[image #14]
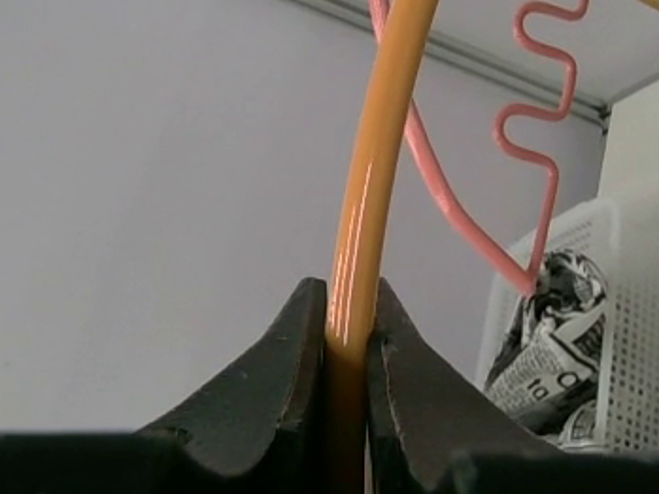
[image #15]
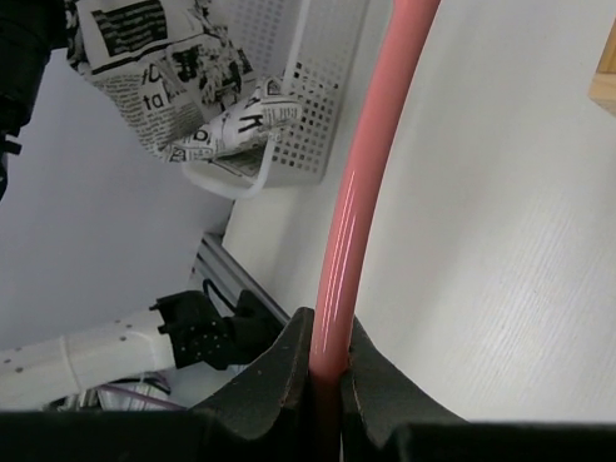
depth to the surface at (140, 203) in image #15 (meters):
0.83
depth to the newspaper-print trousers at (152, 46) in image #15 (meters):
0.50
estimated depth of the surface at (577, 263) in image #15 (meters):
0.34
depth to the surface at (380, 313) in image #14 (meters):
0.12
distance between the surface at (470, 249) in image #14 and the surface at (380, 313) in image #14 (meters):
0.93
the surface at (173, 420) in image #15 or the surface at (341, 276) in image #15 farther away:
surface at (341, 276) in image #15
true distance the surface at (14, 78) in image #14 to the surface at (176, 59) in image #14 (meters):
0.20
